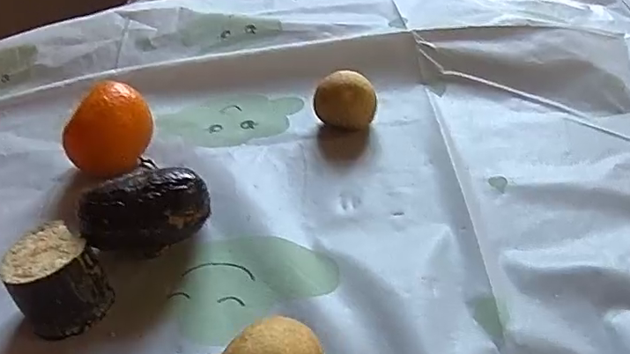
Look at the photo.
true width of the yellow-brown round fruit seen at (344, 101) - 26 mm
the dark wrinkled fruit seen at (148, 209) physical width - 27 mm
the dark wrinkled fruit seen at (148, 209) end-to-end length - 42 mm
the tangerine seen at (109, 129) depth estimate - 210 mm
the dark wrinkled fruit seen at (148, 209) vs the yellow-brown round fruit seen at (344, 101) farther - The yellow-brown round fruit
